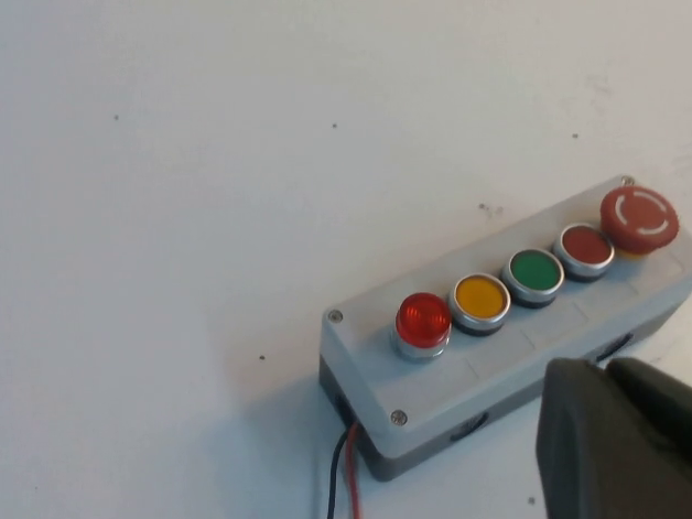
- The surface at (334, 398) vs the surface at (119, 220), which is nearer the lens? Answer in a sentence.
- Comparing the surface at (334, 398) with the surface at (119, 220), the nearer to the camera is the surface at (334, 398).
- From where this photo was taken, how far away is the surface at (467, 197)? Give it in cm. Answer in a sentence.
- The camera's distance to the surface at (467, 197) comes out to 45.3 cm.
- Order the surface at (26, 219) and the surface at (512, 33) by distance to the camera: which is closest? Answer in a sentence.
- In the comparison between the surface at (26, 219) and the surface at (512, 33), the closer to the camera is the surface at (26, 219).
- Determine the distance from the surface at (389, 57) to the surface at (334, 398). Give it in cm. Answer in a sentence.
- The real-world distance between the surface at (389, 57) and the surface at (334, 398) is approximately 29.7 cm.
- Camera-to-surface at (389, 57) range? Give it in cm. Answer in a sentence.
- The range from the camera to the surface at (389, 57) is 53.4 cm.
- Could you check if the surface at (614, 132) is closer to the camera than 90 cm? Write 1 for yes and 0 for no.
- 1
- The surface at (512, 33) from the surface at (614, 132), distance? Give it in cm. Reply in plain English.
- Straight-line distance, the surface at (512, 33) to the surface at (614, 132): 12.7 cm.
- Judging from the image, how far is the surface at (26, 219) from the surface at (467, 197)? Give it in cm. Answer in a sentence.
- As the crow flies, the surface at (26, 219) to the surface at (467, 197) is 28.7 cm.
